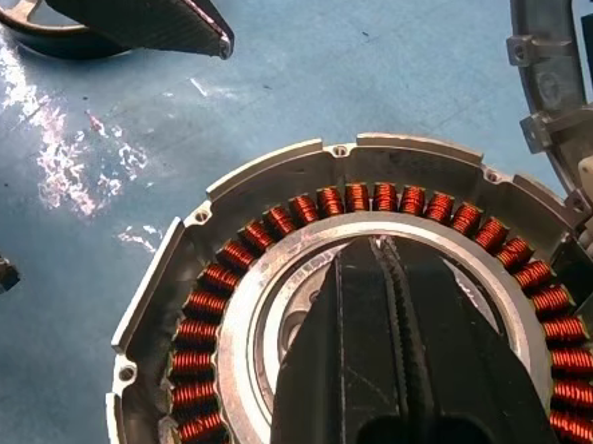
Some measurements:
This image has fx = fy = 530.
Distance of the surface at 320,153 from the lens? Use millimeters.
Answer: It's about 122 millimeters away.
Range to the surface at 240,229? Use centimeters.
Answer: 12.0 centimeters from the camera.
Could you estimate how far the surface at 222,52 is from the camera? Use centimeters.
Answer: Approximately 12.1 centimeters.
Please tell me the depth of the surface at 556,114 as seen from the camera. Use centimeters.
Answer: It's 10.0 centimeters away.
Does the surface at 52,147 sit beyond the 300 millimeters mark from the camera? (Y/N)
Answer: N
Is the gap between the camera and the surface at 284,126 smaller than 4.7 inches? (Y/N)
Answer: N
